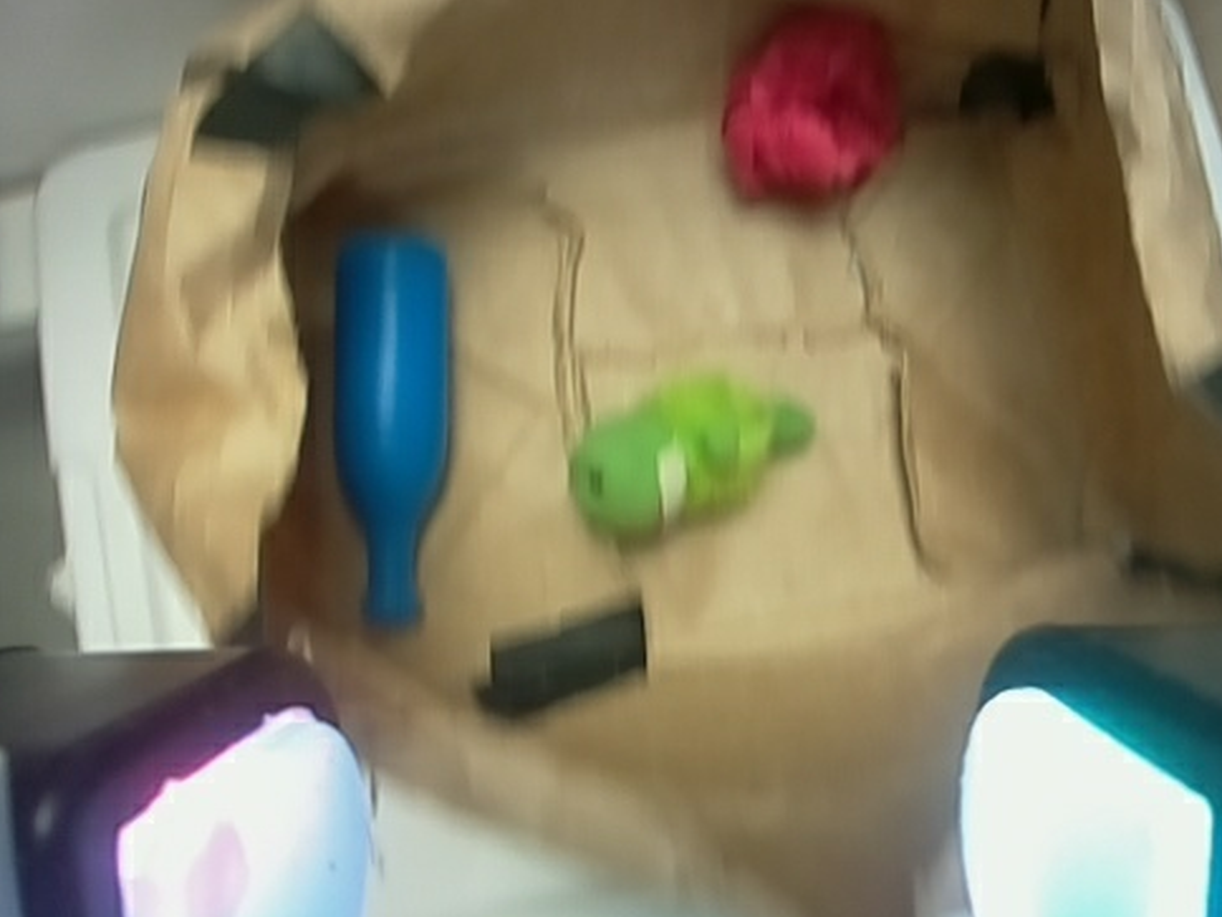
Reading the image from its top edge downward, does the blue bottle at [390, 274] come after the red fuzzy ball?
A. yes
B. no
A
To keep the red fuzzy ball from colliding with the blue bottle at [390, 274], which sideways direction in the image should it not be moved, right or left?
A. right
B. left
B
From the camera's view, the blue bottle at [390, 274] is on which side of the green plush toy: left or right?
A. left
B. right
A
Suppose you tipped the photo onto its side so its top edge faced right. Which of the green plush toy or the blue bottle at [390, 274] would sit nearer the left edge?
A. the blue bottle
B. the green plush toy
B
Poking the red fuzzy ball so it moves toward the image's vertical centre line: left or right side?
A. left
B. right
B
